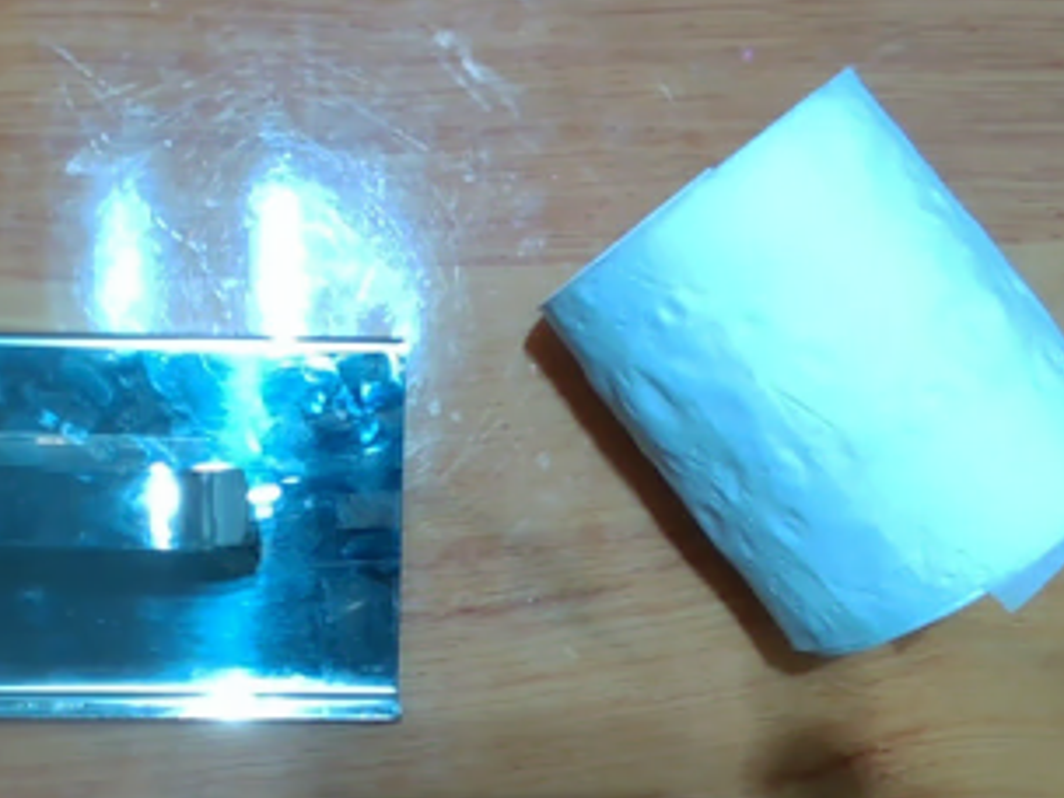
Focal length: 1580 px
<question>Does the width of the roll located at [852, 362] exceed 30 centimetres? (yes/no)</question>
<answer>No.</answer>
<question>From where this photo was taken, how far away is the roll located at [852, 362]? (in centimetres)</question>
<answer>34</answer>
